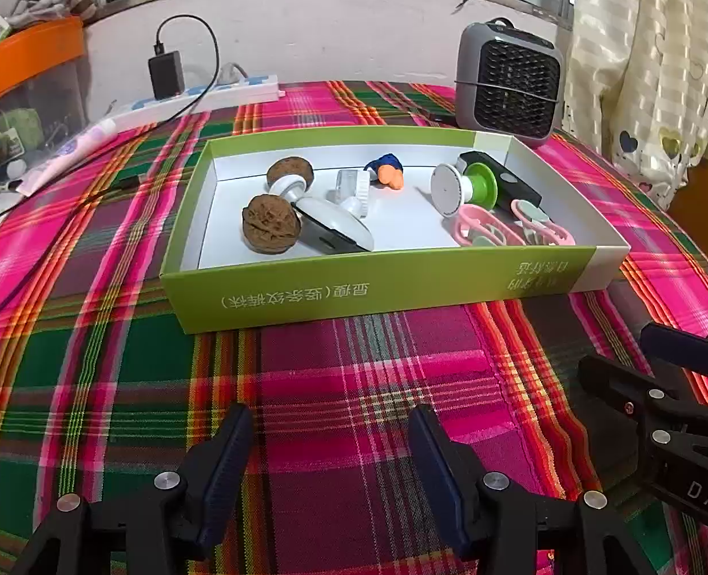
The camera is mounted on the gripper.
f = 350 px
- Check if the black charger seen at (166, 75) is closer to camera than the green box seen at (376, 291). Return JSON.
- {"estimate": false}
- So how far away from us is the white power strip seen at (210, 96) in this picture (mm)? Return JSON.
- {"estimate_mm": 378}
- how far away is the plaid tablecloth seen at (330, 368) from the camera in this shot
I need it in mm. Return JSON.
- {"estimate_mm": 136}
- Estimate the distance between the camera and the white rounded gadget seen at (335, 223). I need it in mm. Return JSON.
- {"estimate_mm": 157}
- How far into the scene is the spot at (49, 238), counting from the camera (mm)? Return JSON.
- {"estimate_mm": 197}
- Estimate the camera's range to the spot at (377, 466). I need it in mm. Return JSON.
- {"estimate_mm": 109}
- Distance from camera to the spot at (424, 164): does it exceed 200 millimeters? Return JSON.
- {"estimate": true}
